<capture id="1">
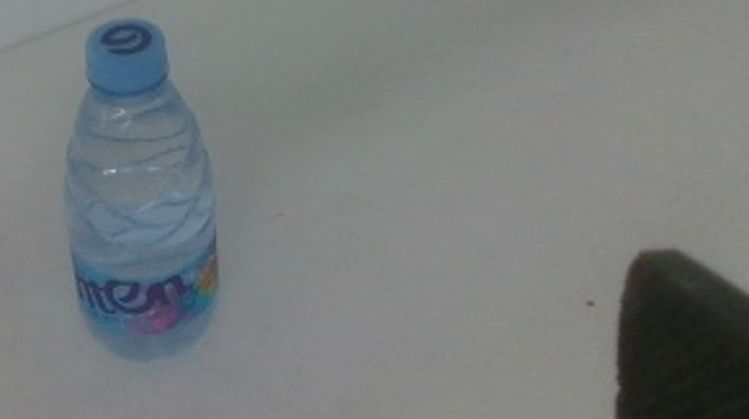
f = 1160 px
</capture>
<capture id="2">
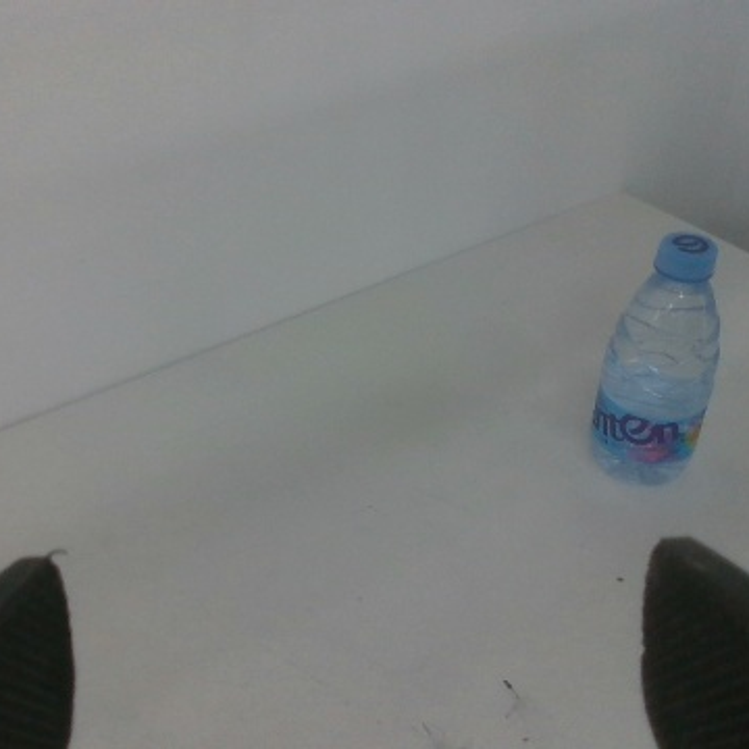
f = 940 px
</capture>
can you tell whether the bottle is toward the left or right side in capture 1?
Left

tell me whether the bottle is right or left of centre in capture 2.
Right

